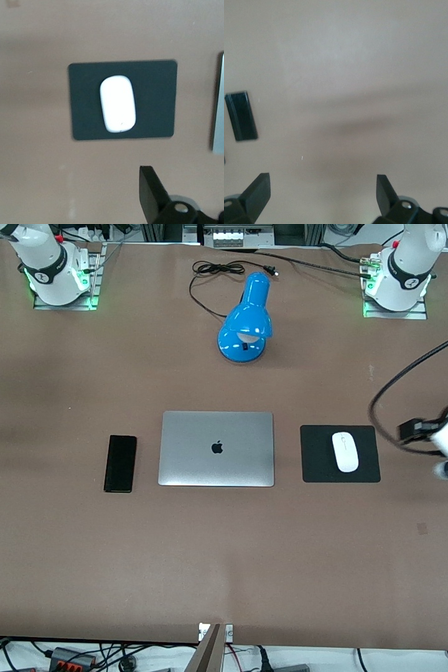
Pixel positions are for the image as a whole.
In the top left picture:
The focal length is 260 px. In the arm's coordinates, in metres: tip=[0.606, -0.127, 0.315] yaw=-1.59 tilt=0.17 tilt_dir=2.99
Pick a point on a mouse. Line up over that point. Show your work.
Mouse: at (118, 104)
Where the gripper would land: (79, 62)
Gap right in the picture ~ 0.074 m
Gap up in the picture ~ -0.081 m
Picture right, in the arm's axes = (cos(yaw), sin(yaw)) = (cos(-1.59), sin(-1.59)) = (-0.019, -1.000)
Picture up, in the arm's axes = (-sin(yaw), cos(yaw)) = (1.000, -0.019)
Move = gap right * picture right + gap up * picture up = 0.074 * (-0.019, -1.000) + (-0.081) * (1.000, -0.019) = (-0.082, -0.072) m
New position = tip + move = (0.606, -0.127) + (-0.082, -0.072) = (0.524, -0.199) m
Length of the move = sqrt((-0.082)**2 + (-0.072)**2) = 0.109 m
Already lined up (within 0.02 m)? 0.109 >= 0.02, so no
